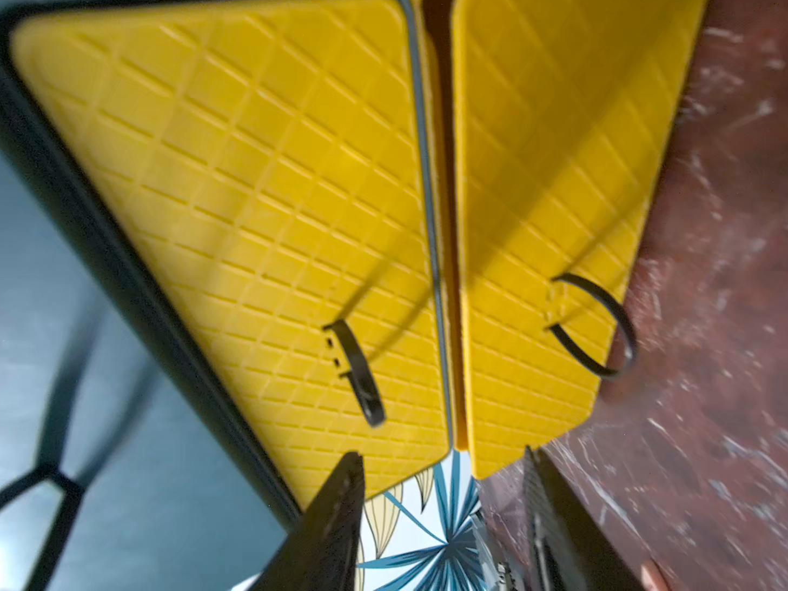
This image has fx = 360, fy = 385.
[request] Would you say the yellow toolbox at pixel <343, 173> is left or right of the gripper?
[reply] left
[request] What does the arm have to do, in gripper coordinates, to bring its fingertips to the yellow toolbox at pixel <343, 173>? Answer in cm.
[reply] left by 2.6, up by 6.5, forward by 2.9
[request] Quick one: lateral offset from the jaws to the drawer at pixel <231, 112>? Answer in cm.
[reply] left by 4.5
